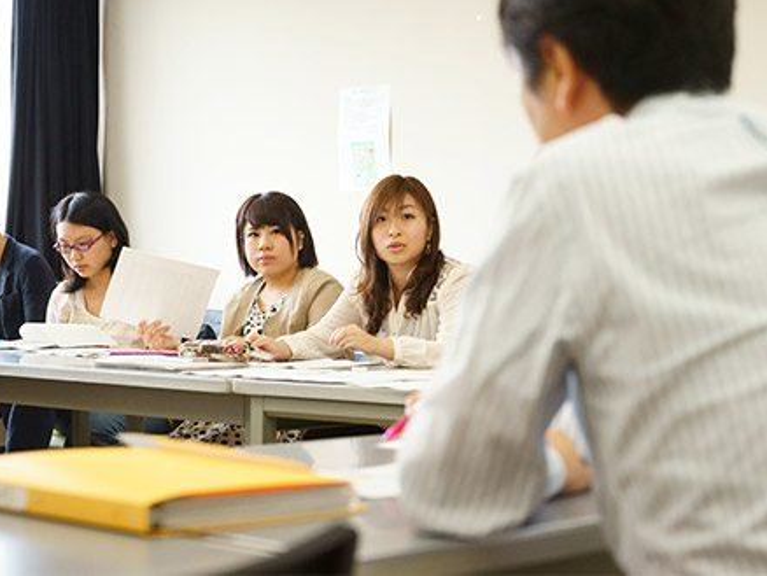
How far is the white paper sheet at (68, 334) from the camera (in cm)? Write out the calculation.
Edge pixels: (19, 334), (111, 336)
Physical size ≈ 30.3 cm
Apparent size = √((111 - 19)² + (336 - 334)²) = 92 px
Focal length ≈ 1160 px
Depth = focal length · physical size / apparent size = 1160 · 30.3 / 92 = 382.0 cm
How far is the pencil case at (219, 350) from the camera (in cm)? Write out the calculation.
Edge pixels: (178, 352), (265, 352)
Physical size ≈ 25.3 cm
Apparent size = 265 - 178 = 87 px
Depth = focal length · physical size / apparent size = 1160 · 25.3 / 87 = 337.3 cm
